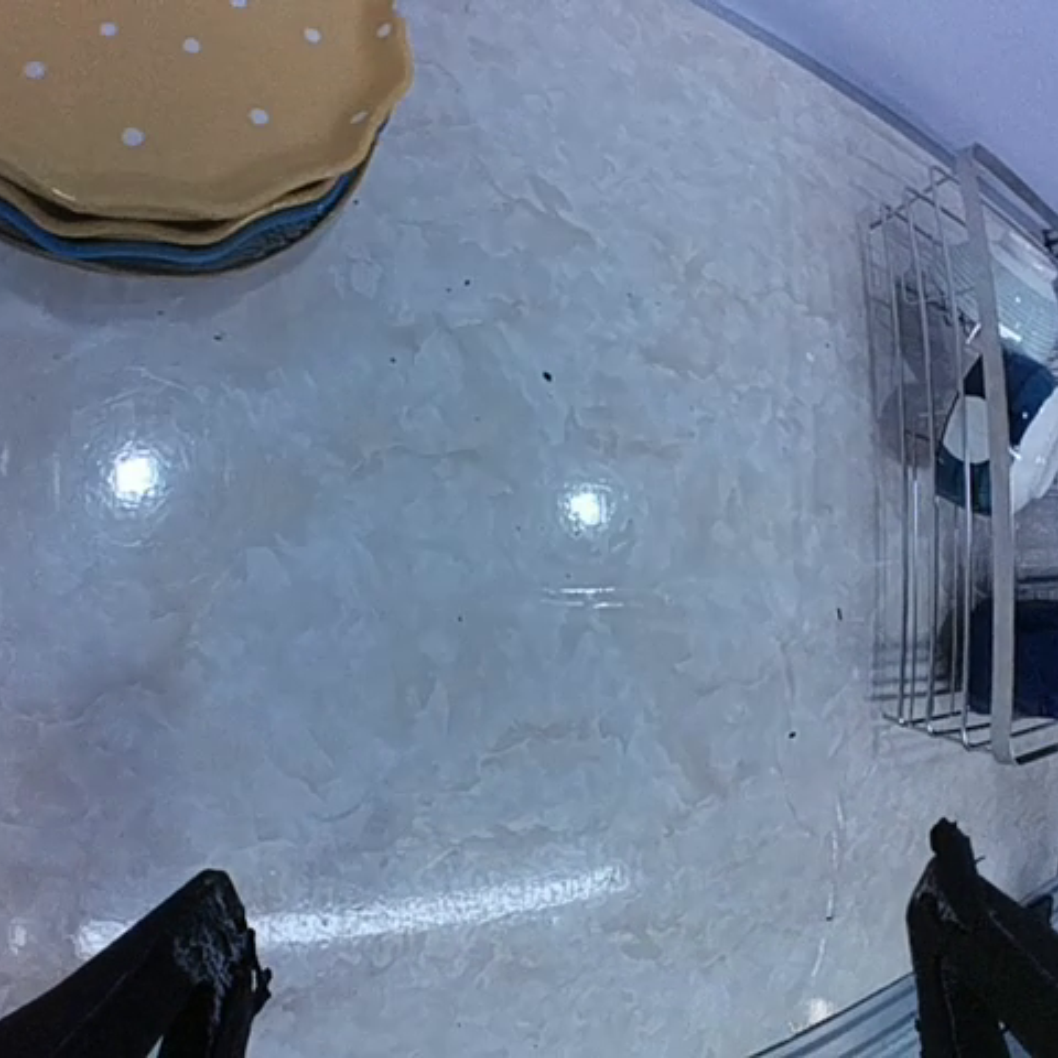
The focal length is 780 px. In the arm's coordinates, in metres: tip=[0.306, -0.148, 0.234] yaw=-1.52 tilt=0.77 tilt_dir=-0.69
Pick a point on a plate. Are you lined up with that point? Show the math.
Plate: pixel (120, 109)
Spot straight below the gripper: (255, 707)
Error right in the picture ≈ -0.071 m
Error up in the picture ≈ 0.200 m
Picture right, in the arm's axes = (cos(yaw), sin(yaw)) = (cos(-1.52), sin(-1.52)) = (0.051, -0.999)
Picture up, in the arm's axes = (-sin(yaw), cos(yaw)) = (0.999, 0.051)
Move = error right · picture right + error up · picture up = -0.071 · (0.051, -0.999) + 0.200 · (0.999, 0.051) = (0.196, 0.081) m
New position = tip + move = (0.306, -0.148) + (0.196, 0.081) = (0.502, -0.067) m
Distance to move = √(0.196² + 0.081²) = 0.212 m
Lined up (within 0.02 m)? 0.212 ≥ 0.02, so no
